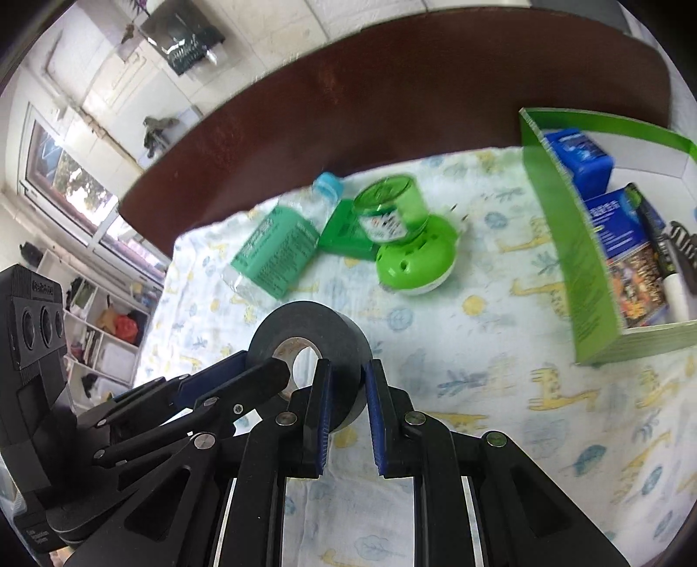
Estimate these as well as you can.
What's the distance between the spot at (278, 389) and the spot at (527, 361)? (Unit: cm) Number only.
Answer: 15.4
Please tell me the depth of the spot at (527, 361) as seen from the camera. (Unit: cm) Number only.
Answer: 14.3
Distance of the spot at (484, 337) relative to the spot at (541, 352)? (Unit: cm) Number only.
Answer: 4.3
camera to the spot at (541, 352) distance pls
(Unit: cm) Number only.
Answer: 14.1
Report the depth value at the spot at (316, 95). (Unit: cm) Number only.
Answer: 19.2
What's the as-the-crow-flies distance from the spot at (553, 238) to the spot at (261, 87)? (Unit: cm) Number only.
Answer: 28.8
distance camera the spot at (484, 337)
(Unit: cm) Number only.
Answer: 16.5
